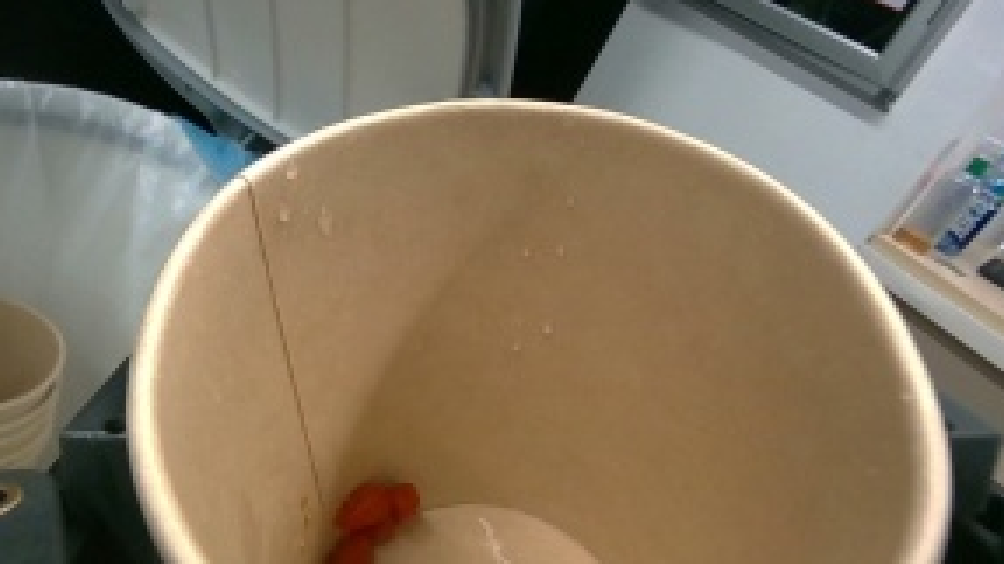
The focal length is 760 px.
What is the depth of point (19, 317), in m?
0.331
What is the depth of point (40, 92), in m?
0.308
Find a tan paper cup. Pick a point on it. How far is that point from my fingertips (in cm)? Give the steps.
Where the fingertips would meet: at (484, 338), depth ≈ 11.2 cm
Tan paper cup: at (502, 303), depth ≈ 12.0 cm
Forward = object depth − fingertip depth = 12.0 − 11.2 = 0.8 cm
Right of the fingertips ≈ 0.3 cm
Down from the fingertips ≈ -0.5 cm
Total distance = √(forward² + right² + down²) = √(0.8² + 0.3² + (-0.5)²) = 1.0 cm
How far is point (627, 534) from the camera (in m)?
0.130
